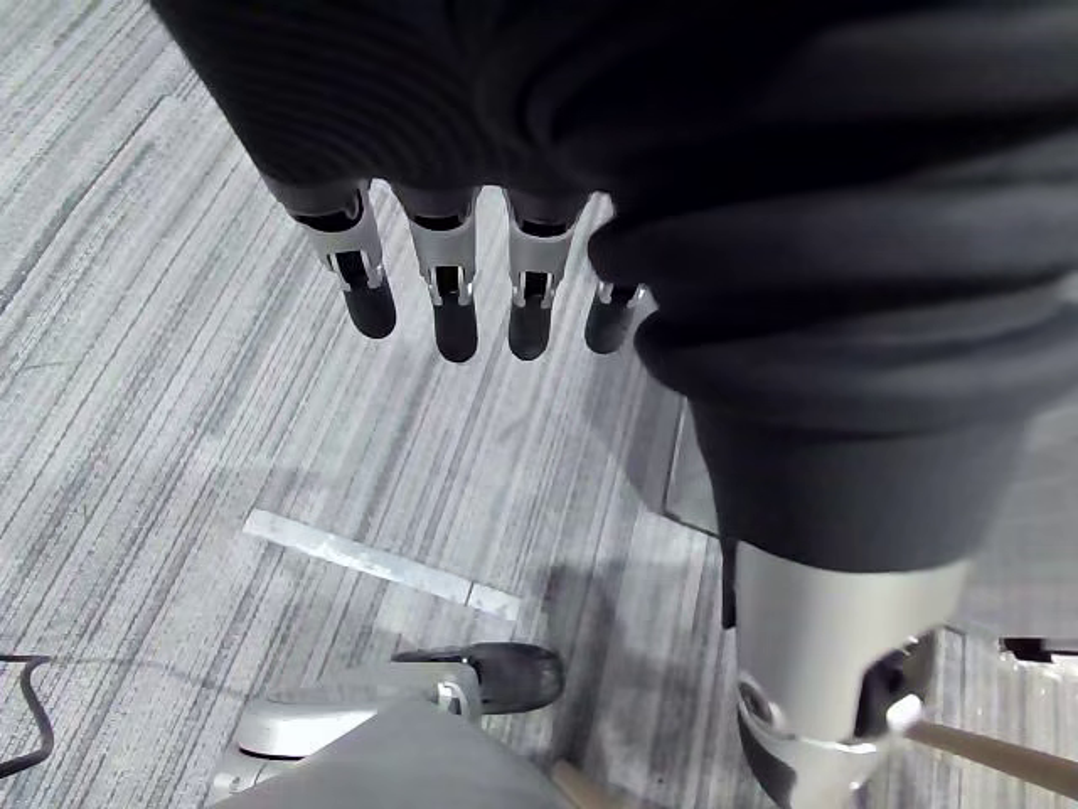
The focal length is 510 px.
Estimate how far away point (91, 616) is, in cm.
48.1
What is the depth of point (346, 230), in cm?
12.0
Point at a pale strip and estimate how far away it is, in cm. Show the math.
Pixel: (379, 567)
Endpoints: (247, 520), (517, 610)
Span in pixels = √((517 - 247)² + (610 - 520)²) = 285 px
Actual span ≈ 30.2 cm
Depth = focal length · actual span / span in pixels = 510 · 30.2 / 285 = 54.0 cm
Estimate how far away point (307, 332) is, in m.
0.615
